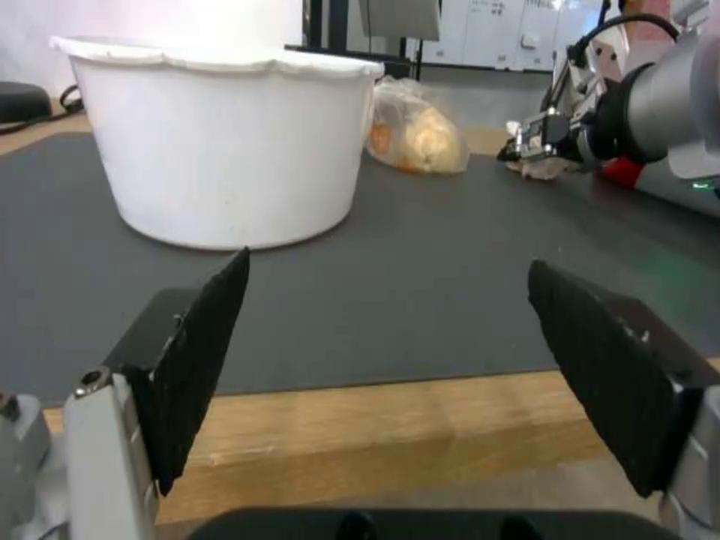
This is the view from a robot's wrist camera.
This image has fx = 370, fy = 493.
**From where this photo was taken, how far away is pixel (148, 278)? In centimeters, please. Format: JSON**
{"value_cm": 21.5}

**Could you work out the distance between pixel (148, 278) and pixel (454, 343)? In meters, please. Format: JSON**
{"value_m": 0.179}

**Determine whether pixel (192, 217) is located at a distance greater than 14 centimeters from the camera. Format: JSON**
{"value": true}

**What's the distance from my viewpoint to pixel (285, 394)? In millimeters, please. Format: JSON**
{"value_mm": 157}

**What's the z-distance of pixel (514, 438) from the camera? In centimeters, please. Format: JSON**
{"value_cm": 15.6}

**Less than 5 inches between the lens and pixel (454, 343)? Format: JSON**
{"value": false}

